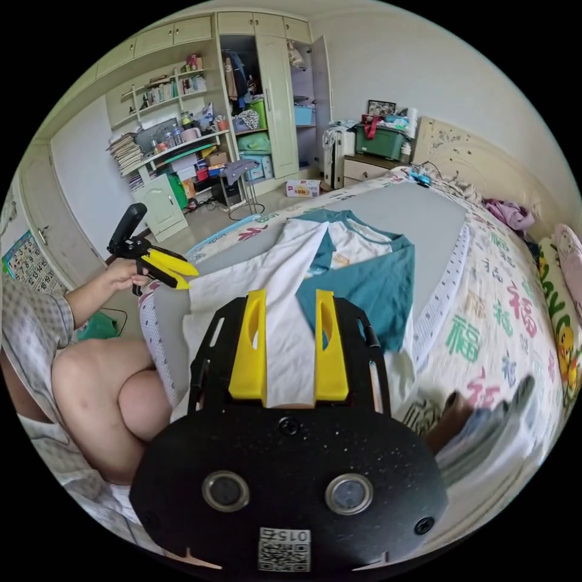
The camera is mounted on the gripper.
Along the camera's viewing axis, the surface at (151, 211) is 138.1 centimetres out.
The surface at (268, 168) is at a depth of 198.6 centimetres.
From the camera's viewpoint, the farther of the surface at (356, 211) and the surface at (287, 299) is the surface at (356, 211).
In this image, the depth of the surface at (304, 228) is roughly 50.1 centimetres.
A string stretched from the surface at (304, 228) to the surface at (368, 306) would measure 31.4 centimetres.
